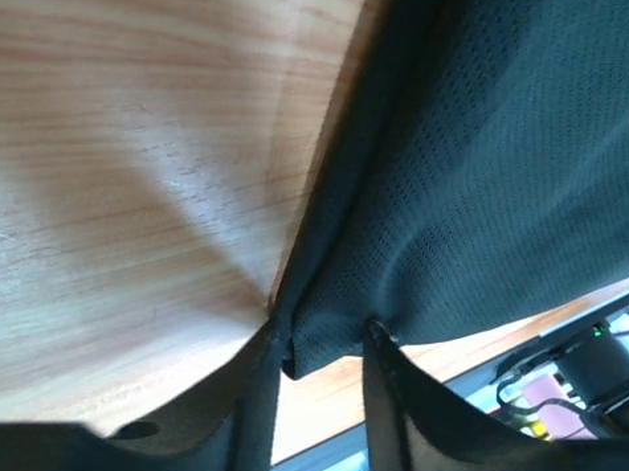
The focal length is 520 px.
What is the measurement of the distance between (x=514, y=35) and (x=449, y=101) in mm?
13

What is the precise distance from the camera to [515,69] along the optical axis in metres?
0.084

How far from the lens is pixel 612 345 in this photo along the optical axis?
482 millimetres

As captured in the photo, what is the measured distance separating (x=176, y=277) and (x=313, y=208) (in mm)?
31

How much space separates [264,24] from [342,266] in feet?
0.204

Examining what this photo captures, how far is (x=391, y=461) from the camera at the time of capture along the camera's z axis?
3.14 inches

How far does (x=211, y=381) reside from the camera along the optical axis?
9.7 centimetres

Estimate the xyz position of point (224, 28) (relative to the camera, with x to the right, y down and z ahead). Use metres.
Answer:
(-0.011, -0.026, 0.065)

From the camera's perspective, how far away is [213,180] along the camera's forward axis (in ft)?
0.285

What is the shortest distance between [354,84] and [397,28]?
0.036ft

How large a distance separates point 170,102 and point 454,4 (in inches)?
1.63

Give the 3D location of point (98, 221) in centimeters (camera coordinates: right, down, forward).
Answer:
(-3.4, -0.2, 8.2)

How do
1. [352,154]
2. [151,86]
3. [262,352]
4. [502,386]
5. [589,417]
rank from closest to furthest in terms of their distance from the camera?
[151,86]
[352,154]
[262,352]
[589,417]
[502,386]

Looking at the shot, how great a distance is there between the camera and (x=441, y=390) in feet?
0.306

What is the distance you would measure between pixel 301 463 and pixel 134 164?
0.367 meters

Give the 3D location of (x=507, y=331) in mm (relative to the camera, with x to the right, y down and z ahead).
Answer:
(135, 67, 354)

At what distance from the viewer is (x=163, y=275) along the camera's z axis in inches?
4.04

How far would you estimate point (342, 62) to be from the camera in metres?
0.079

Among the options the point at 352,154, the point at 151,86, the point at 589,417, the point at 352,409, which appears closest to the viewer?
the point at 151,86

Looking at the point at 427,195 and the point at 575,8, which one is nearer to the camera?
the point at 575,8

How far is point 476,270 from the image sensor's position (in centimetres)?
14.4

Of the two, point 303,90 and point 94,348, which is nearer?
point 303,90

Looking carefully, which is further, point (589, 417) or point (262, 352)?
point (589, 417)
